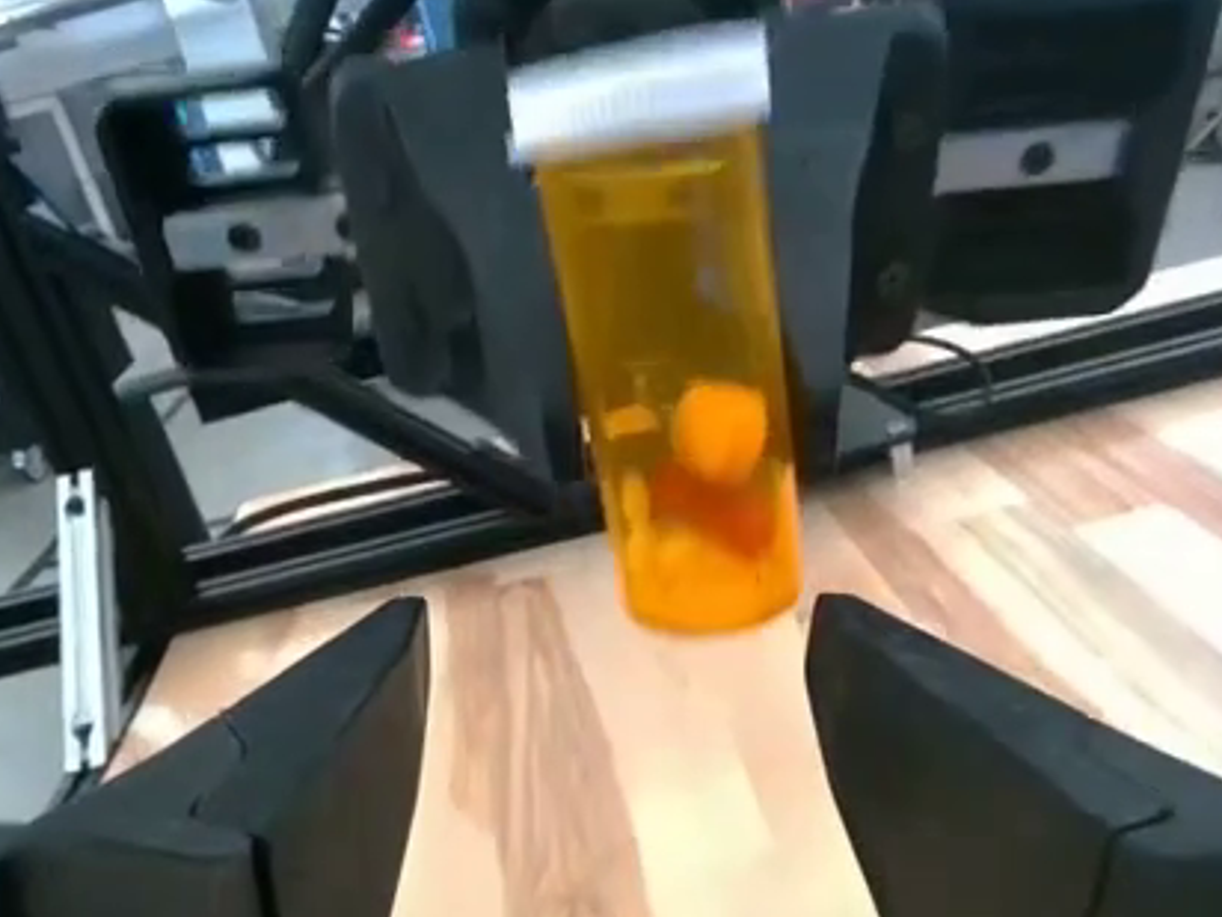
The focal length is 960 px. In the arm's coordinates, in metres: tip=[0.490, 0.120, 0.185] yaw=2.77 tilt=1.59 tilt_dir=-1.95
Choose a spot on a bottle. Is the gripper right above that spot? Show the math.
Bottle: pixel (674, 381)
Going straight down, the gripper lands at: (624, 637)
Offset right in the image ≈ 0.012 m
Offset up in the image ≈ 0.000 m
Image right, in the arm's axes = (cos(yaw), sin(yaw)) = (cos(2.77), sin(2.77)) = (-0.932, 0.363)
Image up, in the arm's axes = (-sin(yaw), cos(yaw)) = (-0.363, -0.932)
Move = offset right × image right + offset up × image up = 0.012 × (-0.932, 0.363) + 0.000 × (-0.363, -0.932) = (-0.011, 0.004) m
Target = tip + move = (0.490, 0.120) + (-0.011, 0.004) = (0.479, 0.124) m
Distance to move = √((-0.011)² + 0.004²) = 0.012 m
Lined up (within 0.02 m)? 0.012 < 0.02, so yes
